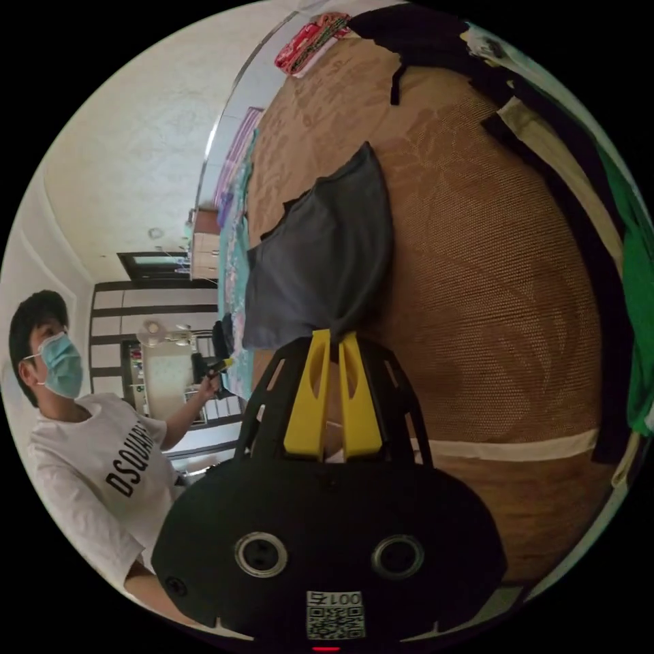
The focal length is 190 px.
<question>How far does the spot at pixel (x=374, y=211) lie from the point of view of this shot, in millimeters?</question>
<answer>223 mm.</answer>
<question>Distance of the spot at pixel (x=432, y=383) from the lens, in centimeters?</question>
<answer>18.1 cm.</answer>
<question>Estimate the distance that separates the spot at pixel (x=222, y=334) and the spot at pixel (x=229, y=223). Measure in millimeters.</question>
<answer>917 mm.</answer>
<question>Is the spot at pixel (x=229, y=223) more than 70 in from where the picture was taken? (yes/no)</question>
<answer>No.</answer>
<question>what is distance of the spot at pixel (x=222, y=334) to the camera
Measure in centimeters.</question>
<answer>116.7 cm.</answer>
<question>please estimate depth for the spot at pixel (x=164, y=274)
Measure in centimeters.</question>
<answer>289.2 cm.</answer>
